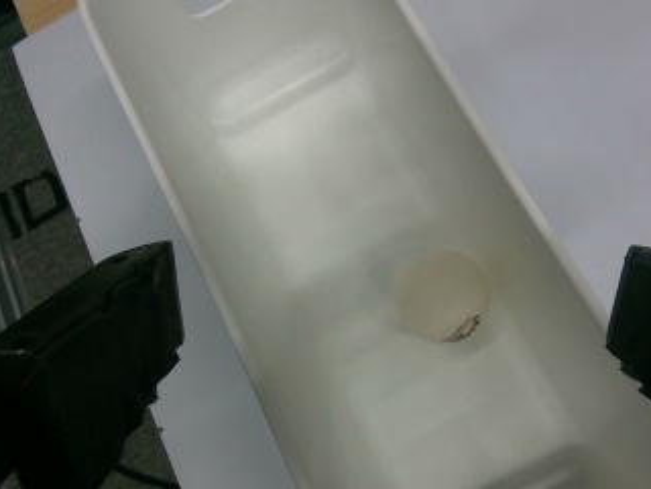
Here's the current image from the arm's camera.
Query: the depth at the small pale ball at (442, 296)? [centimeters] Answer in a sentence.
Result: Measured from the camera, the small pale ball at (442, 296) is 20 cm away.
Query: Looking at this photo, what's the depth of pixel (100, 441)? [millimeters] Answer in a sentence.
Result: From where the picture was taken, pixel (100, 441) is about 67 mm away.
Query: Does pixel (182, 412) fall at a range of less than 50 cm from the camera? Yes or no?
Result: yes
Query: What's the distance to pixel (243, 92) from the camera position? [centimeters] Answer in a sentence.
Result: Looking through the camera, pixel (243, 92) is about 24 cm away.
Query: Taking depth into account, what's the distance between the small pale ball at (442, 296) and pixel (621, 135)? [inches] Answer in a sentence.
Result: The distance separating the small pale ball at (442, 296) and pixel (621, 135) is roughly 5 in.
